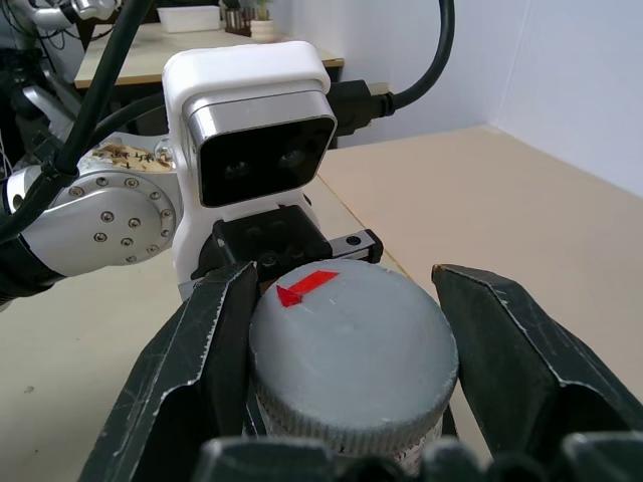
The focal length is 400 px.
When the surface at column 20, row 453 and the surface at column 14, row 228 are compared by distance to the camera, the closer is the surface at column 14, row 228.
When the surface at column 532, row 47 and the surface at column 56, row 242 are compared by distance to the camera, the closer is the surface at column 56, row 242.
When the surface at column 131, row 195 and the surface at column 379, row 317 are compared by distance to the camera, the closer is the surface at column 379, row 317.
